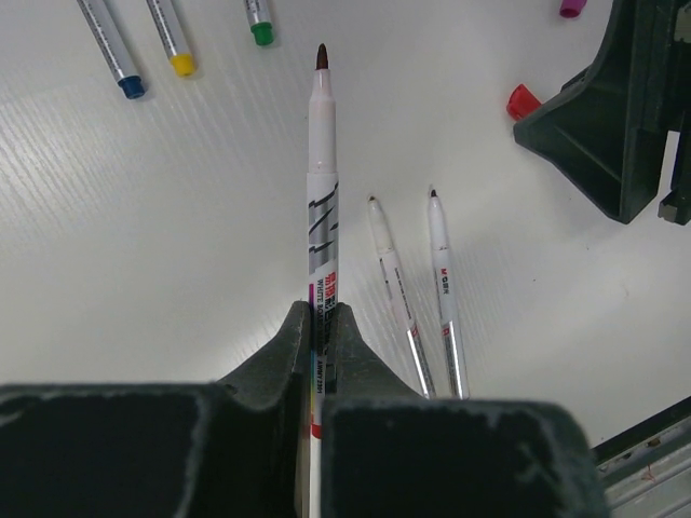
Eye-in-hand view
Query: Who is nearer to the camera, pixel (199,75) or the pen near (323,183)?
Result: The pen near (323,183)
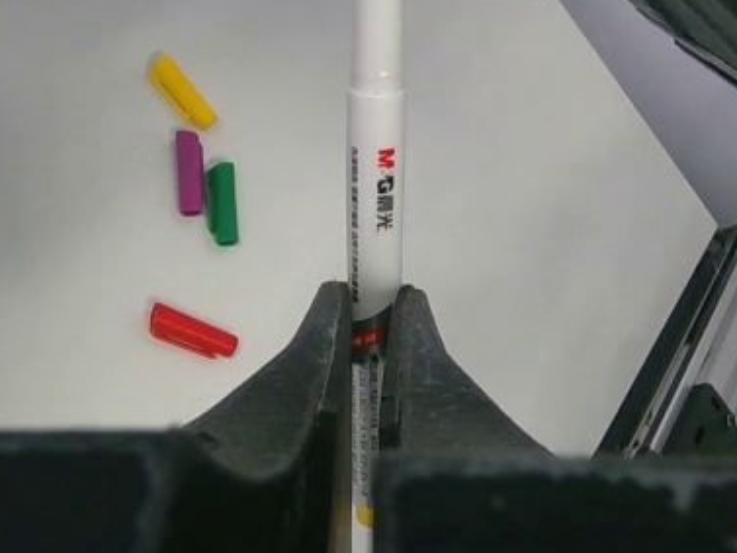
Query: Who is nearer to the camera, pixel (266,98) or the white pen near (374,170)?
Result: The white pen near (374,170)
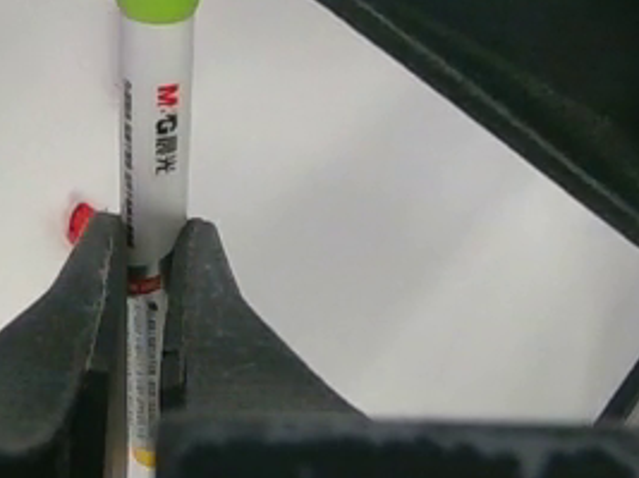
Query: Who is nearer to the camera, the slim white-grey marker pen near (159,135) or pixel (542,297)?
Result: The slim white-grey marker pen near (159,135)
